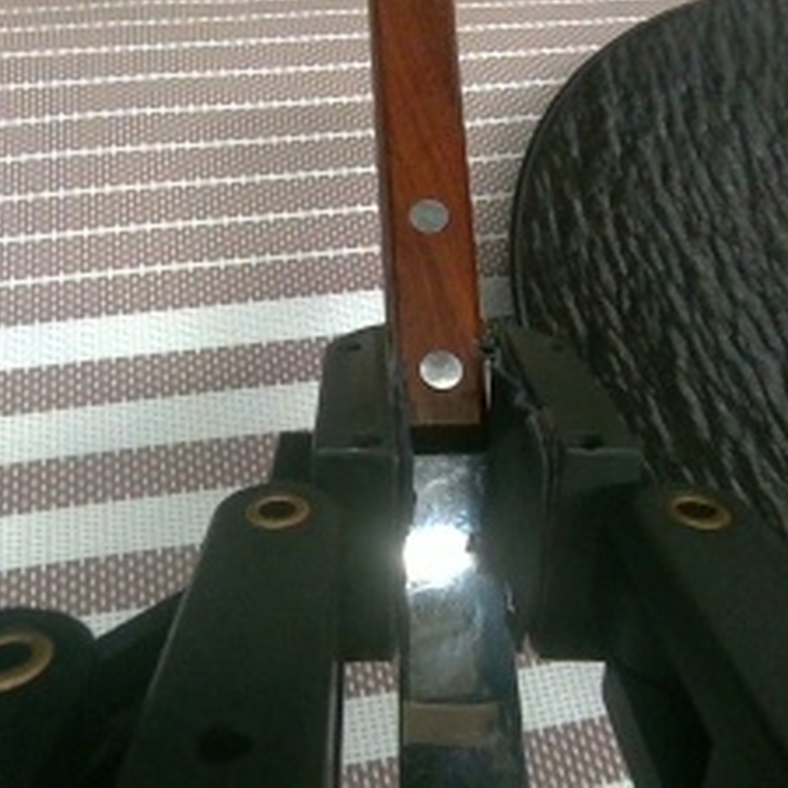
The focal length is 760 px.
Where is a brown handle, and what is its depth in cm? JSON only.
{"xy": [429, 281], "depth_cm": 9.6}
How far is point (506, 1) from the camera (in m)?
0.243
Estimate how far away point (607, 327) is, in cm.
16.7
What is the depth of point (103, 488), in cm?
16.0
